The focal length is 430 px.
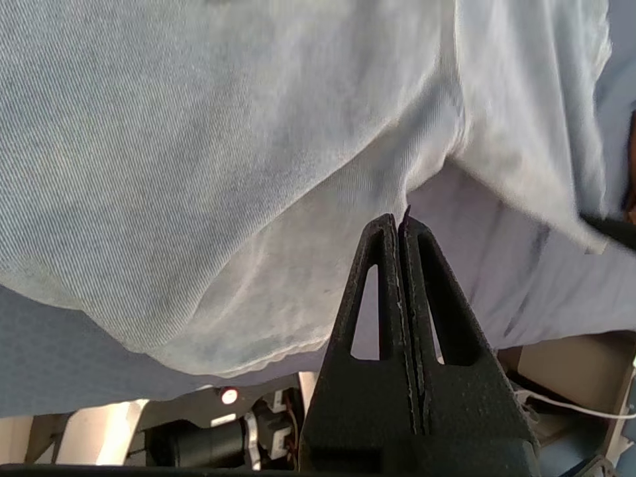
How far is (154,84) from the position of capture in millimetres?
192

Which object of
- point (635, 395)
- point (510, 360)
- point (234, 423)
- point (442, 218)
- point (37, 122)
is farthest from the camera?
point (510, 360)

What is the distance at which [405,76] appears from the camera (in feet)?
0.749

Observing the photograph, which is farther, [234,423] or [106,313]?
[234,423]

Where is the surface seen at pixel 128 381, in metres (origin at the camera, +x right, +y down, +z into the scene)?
(-0.119, 0.091, 0.283)

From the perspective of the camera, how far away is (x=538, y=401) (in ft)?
4.988

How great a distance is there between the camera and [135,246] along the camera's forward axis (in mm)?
204

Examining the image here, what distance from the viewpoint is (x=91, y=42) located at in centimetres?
18.1

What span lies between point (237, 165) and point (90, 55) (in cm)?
7.2

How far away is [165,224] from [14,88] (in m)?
0.074

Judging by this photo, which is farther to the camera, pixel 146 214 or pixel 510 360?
pixel 510 360

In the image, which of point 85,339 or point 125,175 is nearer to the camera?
point 125,175

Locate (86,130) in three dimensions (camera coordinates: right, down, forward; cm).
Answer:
(-9.5, -4.5, 18.7)

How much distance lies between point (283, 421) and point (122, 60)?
80.2cm

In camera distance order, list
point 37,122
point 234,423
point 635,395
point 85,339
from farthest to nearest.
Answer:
1. point 635,395
2. point 234,423
3. point 85,339
4. point 37,122

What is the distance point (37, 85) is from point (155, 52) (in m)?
0.046

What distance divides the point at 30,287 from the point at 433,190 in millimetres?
297

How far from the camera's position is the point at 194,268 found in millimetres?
213

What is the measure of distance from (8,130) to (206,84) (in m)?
0.077

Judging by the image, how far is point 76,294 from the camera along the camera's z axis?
19.5 centimetres

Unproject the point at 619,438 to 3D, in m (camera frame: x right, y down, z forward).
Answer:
(0.961, 0.638, 1.275)

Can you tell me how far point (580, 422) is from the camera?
1.452 metres

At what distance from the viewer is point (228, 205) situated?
8.44 inches
